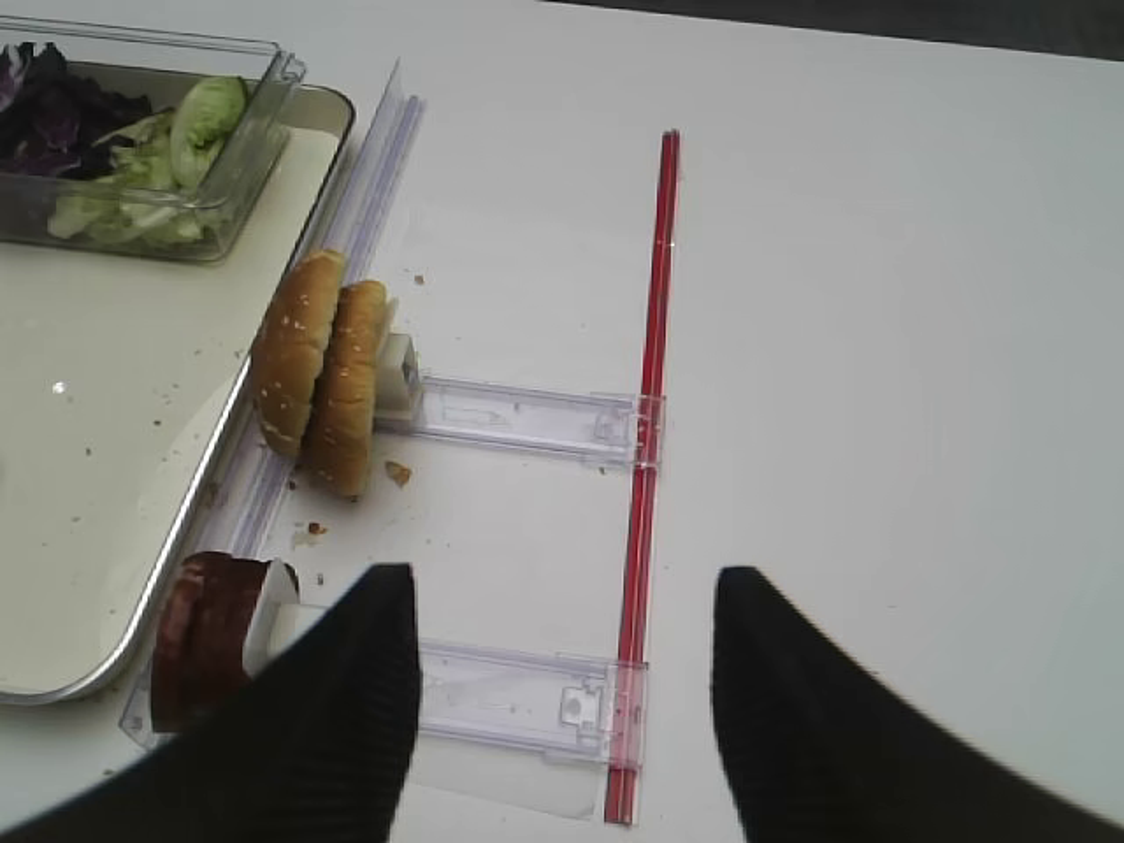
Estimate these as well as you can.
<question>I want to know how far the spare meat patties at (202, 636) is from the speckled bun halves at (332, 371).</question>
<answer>10.2 cm</answer>
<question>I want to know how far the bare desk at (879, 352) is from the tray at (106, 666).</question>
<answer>37.0 cm</answer>
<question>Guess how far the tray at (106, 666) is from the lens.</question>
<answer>31.3 cm</answer>
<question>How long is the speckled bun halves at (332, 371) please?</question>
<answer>8.8 cm</answer>
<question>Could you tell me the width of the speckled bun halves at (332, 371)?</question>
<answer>4.8 cm</answer>
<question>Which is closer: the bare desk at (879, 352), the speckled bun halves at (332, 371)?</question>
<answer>The speckled bun halves</answer>
